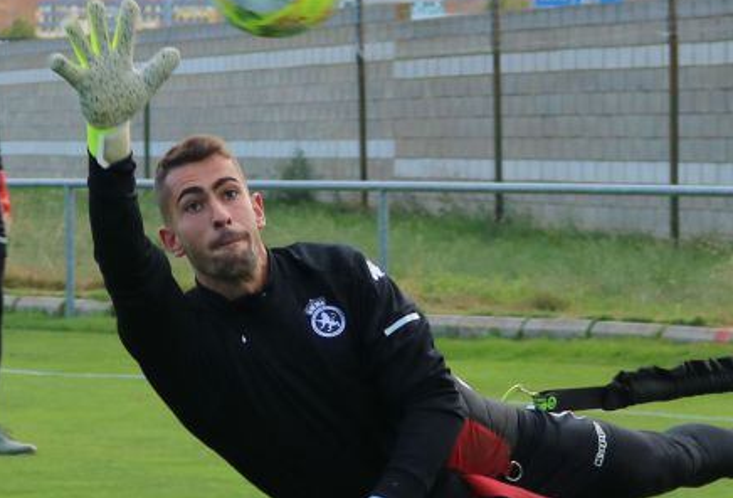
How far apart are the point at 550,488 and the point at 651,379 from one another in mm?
588

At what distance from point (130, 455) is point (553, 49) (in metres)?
23.2

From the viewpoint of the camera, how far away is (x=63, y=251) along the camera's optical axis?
21.4 m

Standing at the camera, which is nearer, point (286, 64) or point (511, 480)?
point (511, 480)

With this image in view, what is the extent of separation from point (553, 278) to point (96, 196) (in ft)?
44.5

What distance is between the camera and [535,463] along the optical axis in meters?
6.13

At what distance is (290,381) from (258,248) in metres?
0.34

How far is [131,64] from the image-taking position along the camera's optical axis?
220 inches

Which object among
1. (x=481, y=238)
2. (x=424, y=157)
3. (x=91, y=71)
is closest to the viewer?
(x=91, y=71)

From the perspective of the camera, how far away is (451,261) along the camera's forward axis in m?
20.1

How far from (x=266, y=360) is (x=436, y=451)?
509 mm

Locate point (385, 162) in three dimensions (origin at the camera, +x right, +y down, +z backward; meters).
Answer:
(0.32, -1.44, -38.74)

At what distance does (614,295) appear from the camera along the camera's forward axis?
18.6 m

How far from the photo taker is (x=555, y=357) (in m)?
17.4

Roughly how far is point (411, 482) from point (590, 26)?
92.8 feet

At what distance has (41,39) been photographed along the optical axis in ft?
179

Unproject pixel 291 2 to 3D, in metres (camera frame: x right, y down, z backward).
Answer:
(-0.27, -0.90, -8.55)

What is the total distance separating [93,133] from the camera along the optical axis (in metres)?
5.62

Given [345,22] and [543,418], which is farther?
[345,22]

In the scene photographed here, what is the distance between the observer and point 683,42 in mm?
31433

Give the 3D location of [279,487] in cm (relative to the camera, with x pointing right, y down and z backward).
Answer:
(-22, 61, -595)

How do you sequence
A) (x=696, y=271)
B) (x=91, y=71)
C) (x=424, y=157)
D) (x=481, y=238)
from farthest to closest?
1. (x=424, y=157)
2. (x=481, y=238)
3. (x=696, y=271)
4. (x=91, y=71)
